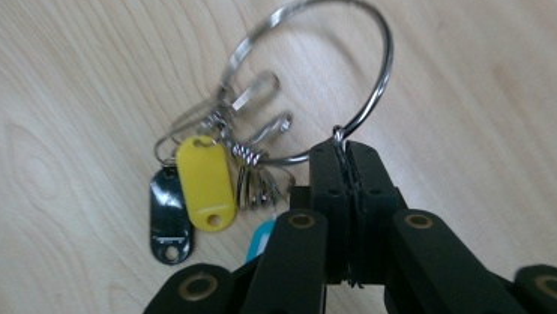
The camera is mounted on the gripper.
A gripper closing on the yellow tag needs an opening of about twenty-one millimetres.
The actual length of the yellow tag is close to forty-three millimetres.
